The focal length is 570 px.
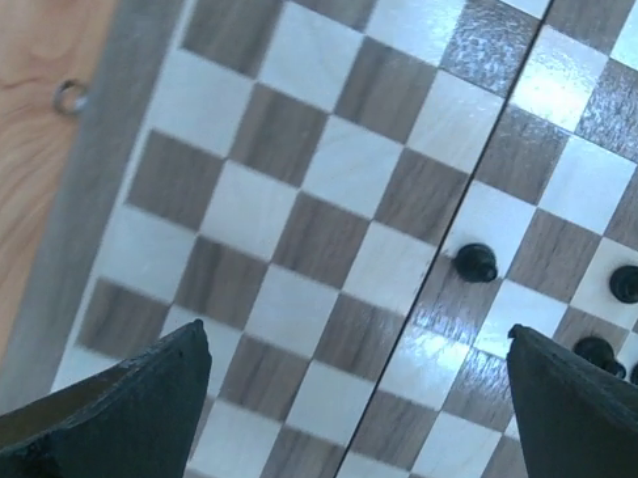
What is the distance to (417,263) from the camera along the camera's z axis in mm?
221

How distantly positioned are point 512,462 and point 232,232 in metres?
0.15

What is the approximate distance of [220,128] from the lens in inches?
8.53

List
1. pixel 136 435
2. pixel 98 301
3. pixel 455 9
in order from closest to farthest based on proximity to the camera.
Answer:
pixel 136 435 < pixel 455 9 < pixel 98 301

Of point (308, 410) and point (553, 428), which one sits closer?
point (553, 428)

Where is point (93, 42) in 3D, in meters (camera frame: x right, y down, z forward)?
(-0.089, -0.078, 0.238)

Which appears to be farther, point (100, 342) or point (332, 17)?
point (100, 342)

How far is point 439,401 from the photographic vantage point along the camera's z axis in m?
0.23

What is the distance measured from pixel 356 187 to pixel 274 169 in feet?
0.10

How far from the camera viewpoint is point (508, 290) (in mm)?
221

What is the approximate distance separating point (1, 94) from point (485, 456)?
0.25 meters

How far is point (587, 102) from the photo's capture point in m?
0.21

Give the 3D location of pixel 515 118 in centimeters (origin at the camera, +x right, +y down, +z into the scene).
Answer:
(7.4, -4.5, 21.1)

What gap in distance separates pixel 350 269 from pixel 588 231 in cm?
9.6

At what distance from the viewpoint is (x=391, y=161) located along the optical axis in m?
0.22

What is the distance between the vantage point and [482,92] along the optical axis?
0.21 m

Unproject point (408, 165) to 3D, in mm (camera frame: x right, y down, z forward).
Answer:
(34, -28, 215)

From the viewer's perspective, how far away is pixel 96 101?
218 mm

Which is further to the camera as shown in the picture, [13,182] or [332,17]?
[13,182]

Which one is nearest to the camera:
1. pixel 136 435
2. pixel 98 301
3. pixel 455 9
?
pixel 136 435

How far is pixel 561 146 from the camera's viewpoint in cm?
21.2

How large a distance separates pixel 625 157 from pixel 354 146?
10.5 centimetres

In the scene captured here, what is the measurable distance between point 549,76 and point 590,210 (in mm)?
54
